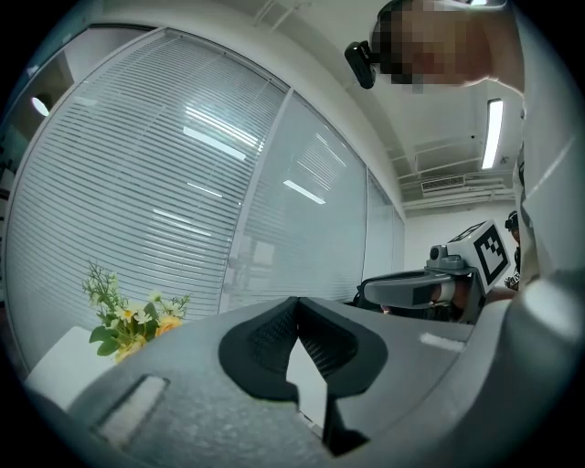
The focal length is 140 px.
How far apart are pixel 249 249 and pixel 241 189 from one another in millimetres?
244

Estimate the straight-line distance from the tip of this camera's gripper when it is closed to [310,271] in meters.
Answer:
0.657

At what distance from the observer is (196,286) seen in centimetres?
39.7

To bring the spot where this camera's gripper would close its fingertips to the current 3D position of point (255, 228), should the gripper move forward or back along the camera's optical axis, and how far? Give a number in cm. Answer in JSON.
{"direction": "forward", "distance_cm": 44.9}

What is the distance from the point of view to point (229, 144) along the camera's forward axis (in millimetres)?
500

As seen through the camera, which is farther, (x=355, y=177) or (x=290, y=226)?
(x=355, y=177)

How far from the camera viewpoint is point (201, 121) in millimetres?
420

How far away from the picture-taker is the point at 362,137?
145.3 cm

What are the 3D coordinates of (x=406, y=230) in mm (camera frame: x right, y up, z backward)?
(2649, -1, -2734)

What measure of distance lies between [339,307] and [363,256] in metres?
1.233

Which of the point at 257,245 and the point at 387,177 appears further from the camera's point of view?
the point at 387,177

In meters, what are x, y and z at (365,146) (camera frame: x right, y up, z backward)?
(0.893, 1.061, -1.466)

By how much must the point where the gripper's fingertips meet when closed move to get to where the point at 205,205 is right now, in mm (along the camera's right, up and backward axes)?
(-326, 145, -329)

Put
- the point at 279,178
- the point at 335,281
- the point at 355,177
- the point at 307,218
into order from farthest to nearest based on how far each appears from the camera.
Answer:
the point at 355,177
the point at 335,281
the point at 307,218
the point at 279,178

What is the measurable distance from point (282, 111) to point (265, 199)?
596 mm

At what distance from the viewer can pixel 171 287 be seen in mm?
346

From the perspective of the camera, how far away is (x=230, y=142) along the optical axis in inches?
19.75

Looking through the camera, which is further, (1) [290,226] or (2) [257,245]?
(1) [290,226]

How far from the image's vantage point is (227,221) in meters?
0.486

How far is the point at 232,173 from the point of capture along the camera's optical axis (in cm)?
50.6

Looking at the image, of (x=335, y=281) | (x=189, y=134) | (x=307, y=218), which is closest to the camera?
(x=189, y=134)

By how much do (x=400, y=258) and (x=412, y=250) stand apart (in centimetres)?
61.8

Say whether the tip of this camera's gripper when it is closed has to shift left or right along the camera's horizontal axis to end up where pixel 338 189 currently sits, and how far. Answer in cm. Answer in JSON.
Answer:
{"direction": "right", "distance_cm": 31.9}

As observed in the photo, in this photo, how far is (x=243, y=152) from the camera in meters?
0.538

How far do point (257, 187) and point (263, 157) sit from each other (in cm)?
15.9

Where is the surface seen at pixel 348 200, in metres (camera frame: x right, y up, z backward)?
(0.435, 0.241, -1.045)

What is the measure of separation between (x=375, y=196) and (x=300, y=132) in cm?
118.5
